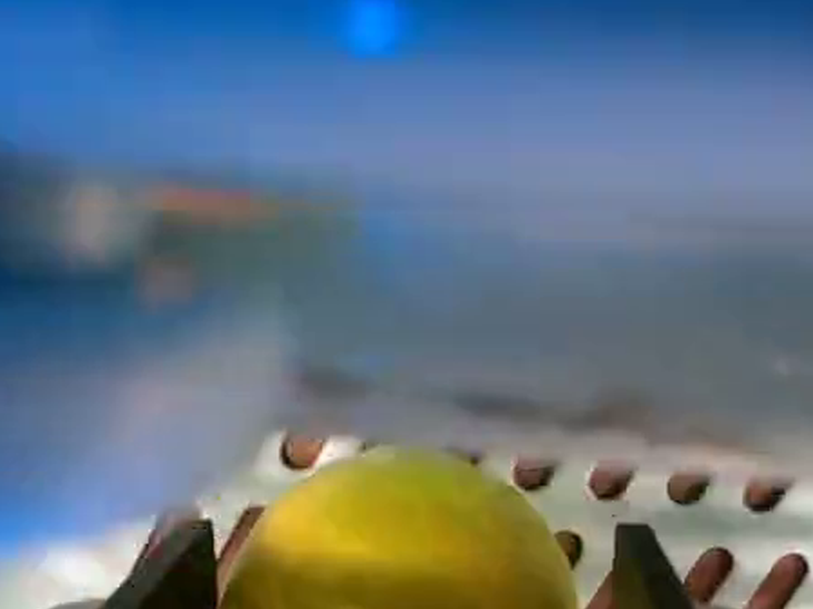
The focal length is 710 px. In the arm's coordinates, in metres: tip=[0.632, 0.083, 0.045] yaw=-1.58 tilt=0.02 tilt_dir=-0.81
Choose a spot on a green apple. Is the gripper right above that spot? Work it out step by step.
Green apple: pixel (397, 599)
Where the gripper would land: (418, 535)
Gap right in the picture ≈ -0.002 m
Gap up in the picture ≈ 0.002 m
Picture right, in the arm's axes = (cos(yaw), sin(yaw)) = (cos(-1.58), sin(-1.58)) = (-0.009, -1.000)
Picture up, in the arm's axes = (-sin(yaw), cos(yaw)) = (1.000, -0.009)
Move = gap right × picture right + gap up × picture up = -0.002 × (-0.009, -1.000) + 0.002 × (1.000, -0.009) = (0.002, 0.002) m
New position = tip + move = (0.632, 0.083) + (0.002, 0.002) = (0.634, 0.085) m
Distance to move = √(0.002² + 0.002²) = 0.003 m
Lined up (within 0.02 m)? 0.003 < 0.02, so yes
